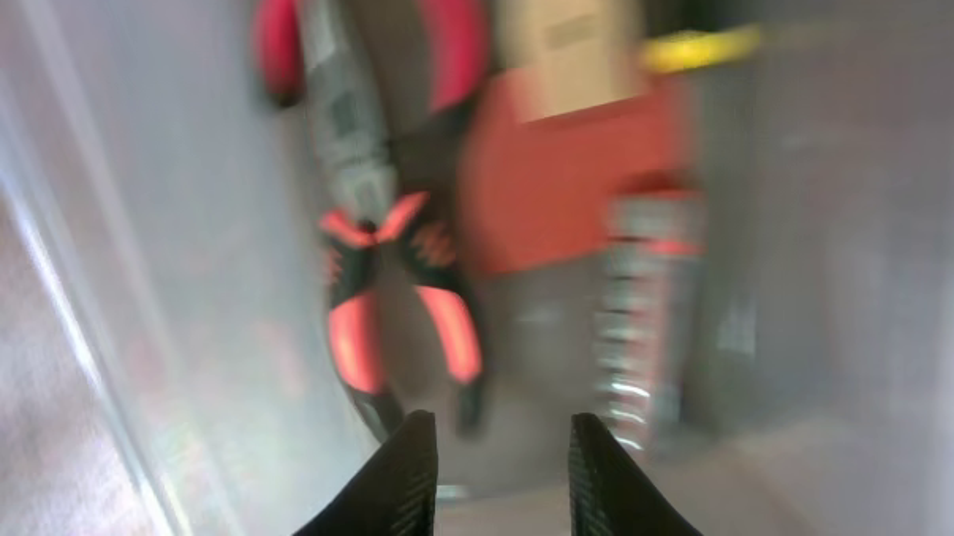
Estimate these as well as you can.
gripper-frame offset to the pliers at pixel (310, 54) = 6.7 centimeters to the left, 5.9 centimeters up, 11.6 centimeters forward
